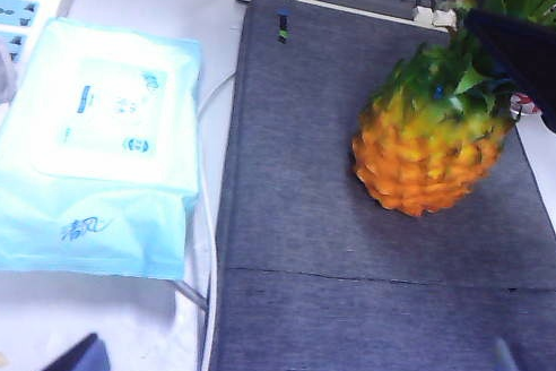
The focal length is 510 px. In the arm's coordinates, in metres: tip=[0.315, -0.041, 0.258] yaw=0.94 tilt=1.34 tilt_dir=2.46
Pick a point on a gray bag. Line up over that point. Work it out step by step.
Gray bag: at (383, 317)
Going straight down, the gripper lands: below the picture
Gap right in the picture ≈ 0.084 m
Gap up in the picture ≈ 0.122 m
Picture right, in the arm's axes = (cos(yaw), sin(yaw)) = (cos(0.94), sin(0.94)) = (0.590, 0.808)
Picture up, in the arm's axes = (-sin(yaw), cos(yaw)) = (-0.808, 0.590)
Move = gap right * picture right + gap up * picture up = 0.084 * (0.590, 0.808) + 0.122 * (-0.808, 0.590) = (-0.049, 0.140) m
New position = tip + move = (0.315, -0.041) + (-0.049, 0.140) = (0.266, 0.099) m
Distance to move = sqrt((-0.049)^2 + 0.140^2) = 0.148 m
Lined up already (within 0.02 m)? 0.148 >= 0.02, so no
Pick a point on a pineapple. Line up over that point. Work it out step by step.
Pineapple: at (434, 147)
Going straight down, the gripper lands: below the picture
Gap right in the picture ≈ 0.099 m
Gap up in the picture ≈ 0.206 m
Picture right, in the arm's axes = (cos(yaw), sin(yaw)) = (cos(0.94), sin(0.94)) = (0.590, 0.808)
Picture up, in the arm's axes = (-sin(yaw), cos(yaw)) = (-0.808, 0.590)
Move = gap right * picture right + gap up * picture up = 0.099 * (0.590, 0.808) + 0.206 * (-0.808, 0.590) = (-0.108, 0.202) m
New position = tip + move = (0.315, -0.041) + (-0.108, 0.202) = (0.207, 0.161) m
Distance to move = sqrt((-0.108)^2 + 0.202^2) = 0.229 m
Lined up already (within 0.02 m)? 0.229 >= 0.02, so no
